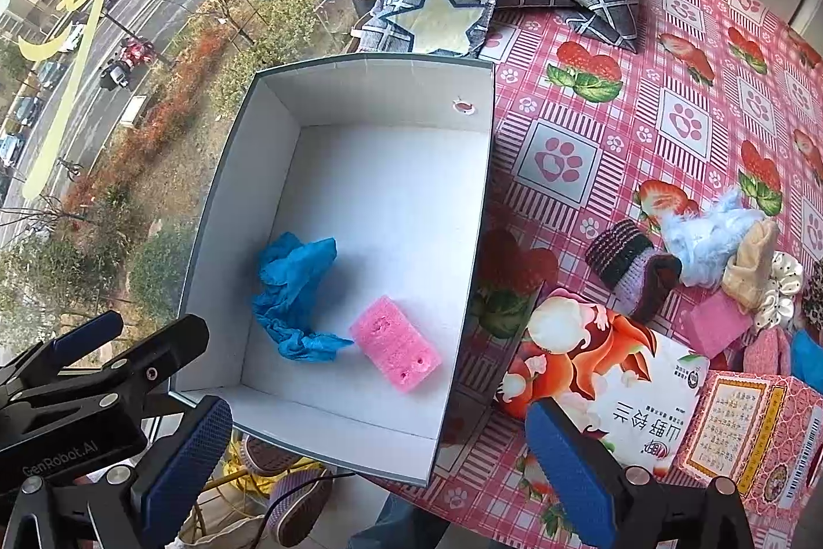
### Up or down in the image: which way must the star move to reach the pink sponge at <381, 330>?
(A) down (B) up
A

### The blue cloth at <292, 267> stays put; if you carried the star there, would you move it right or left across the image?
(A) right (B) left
B

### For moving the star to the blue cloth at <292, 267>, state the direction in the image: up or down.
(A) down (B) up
A

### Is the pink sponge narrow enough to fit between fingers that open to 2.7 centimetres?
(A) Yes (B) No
B

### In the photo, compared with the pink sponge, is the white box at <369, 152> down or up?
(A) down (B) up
B

